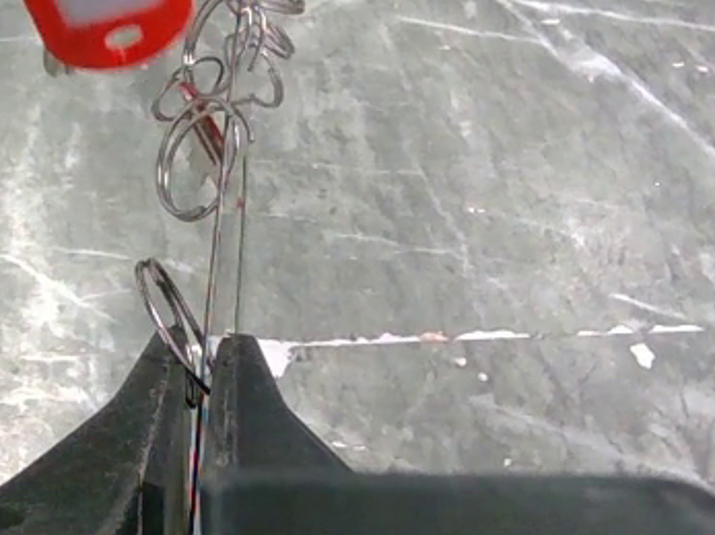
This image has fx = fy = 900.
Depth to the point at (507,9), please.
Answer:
378 mm.
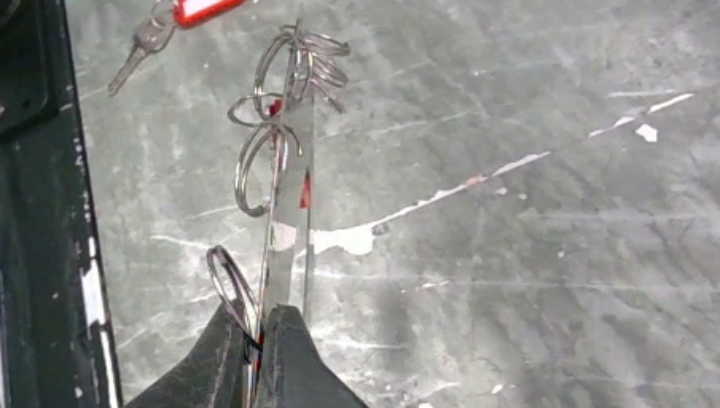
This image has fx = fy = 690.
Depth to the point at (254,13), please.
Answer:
374 mm.
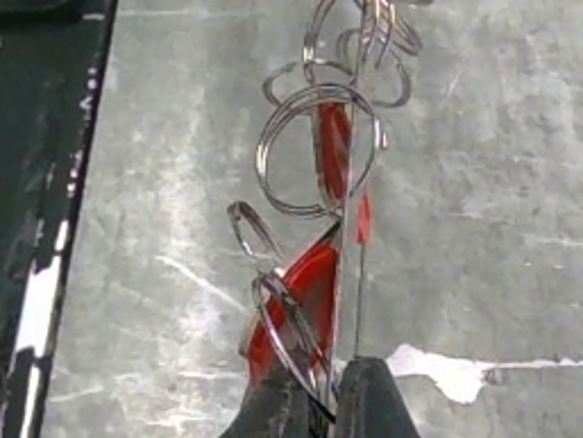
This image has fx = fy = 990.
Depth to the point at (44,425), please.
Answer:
310 mm.
